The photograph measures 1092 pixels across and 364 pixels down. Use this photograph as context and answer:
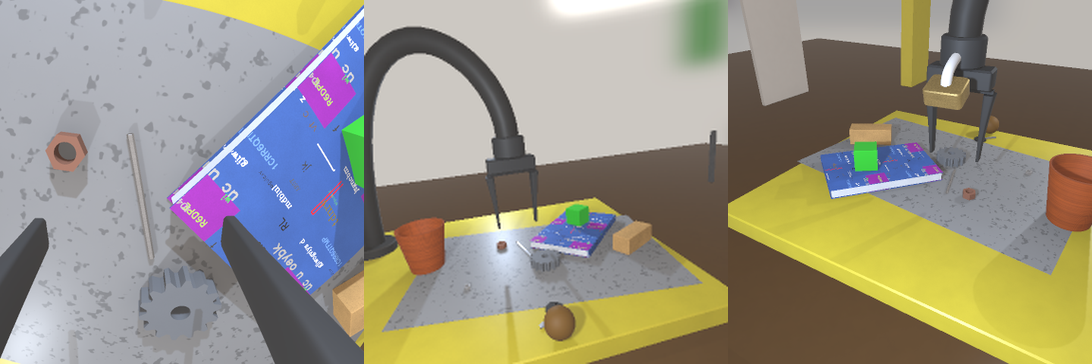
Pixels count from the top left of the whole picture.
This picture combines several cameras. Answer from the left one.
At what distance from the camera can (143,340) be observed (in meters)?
0.211

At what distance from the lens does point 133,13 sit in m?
0.138

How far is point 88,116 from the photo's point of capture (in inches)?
5.99

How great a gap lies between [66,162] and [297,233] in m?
0.147

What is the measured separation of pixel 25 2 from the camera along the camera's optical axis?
0.410ft

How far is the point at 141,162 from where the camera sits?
0.165 meters

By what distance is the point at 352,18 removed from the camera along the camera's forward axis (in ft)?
0.506

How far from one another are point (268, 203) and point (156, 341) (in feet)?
0.466

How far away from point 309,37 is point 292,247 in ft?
0.431

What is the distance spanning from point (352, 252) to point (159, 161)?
15.9 cm

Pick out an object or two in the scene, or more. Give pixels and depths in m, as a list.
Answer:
- nut (58, 158): 0.150 m
- book (308, 156): 0.163 m
- gear (174, 295): 0.179 m

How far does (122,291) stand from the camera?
0.192 m

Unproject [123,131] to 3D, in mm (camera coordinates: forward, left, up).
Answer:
(158, 31, 28)

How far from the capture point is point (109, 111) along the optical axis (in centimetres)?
15.3

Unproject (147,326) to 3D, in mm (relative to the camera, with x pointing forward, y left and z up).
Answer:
(185, 21, -99)
